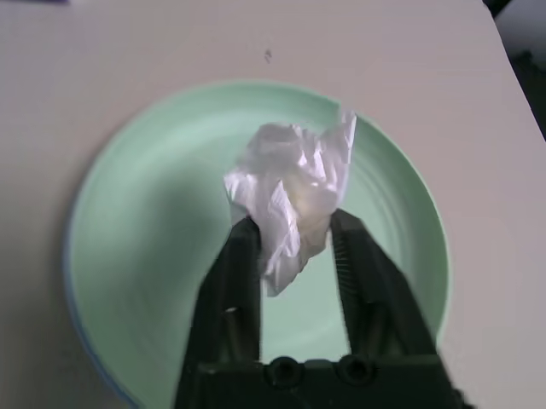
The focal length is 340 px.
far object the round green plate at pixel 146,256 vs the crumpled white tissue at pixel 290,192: round green plate
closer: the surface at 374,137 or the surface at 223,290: surface at 223,290
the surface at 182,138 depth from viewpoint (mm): 202
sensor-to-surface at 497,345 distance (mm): 224
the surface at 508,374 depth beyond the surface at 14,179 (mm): 35
